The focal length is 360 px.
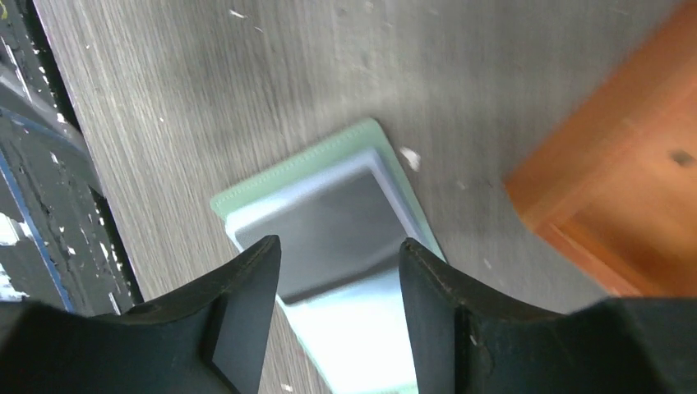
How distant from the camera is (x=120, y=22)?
7.07 inches

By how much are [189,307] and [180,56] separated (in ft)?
0.491

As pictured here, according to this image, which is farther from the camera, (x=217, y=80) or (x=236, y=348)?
(x=217, y=80)

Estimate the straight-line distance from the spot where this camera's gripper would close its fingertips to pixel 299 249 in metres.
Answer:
0.050

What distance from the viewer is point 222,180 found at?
19.9 cm

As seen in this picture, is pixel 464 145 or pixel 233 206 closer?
pixel 464 145

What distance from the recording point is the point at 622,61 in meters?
0.139

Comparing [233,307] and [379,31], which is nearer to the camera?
[233,307]

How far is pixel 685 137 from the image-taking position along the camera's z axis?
5.54 inches

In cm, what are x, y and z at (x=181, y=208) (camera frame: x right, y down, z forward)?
(-9.8, 0.4, 21.3)

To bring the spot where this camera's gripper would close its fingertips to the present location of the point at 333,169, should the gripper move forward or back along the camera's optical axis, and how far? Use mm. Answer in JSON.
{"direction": "forward", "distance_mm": 31}

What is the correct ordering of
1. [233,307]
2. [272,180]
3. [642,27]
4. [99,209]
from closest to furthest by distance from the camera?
[233,307], [642,27], [272,180], [99,209]

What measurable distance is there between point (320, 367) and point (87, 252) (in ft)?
0.586

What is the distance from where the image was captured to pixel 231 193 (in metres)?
0.201

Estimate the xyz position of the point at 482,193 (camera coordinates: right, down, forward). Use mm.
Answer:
(66, -4, 170)

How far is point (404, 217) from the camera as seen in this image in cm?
17.4

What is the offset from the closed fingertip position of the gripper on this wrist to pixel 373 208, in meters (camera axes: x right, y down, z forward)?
(0.017, -0.014, 0.027)

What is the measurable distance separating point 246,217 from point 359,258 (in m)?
0.065

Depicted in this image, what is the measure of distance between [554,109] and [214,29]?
160 mm

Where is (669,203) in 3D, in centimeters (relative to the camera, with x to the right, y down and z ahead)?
(13.9, 0.1, 15.1)

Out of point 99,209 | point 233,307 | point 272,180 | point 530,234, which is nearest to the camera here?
point 233,307

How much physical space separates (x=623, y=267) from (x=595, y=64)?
88 mm

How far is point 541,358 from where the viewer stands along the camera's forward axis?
0.162 ft

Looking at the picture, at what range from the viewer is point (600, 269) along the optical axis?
4.82 inches

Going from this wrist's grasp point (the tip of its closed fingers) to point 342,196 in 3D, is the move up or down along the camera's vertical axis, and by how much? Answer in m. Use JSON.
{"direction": "up", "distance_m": 0.020}

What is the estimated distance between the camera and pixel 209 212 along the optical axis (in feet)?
0.686

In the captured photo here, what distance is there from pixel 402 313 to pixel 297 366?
0.092m
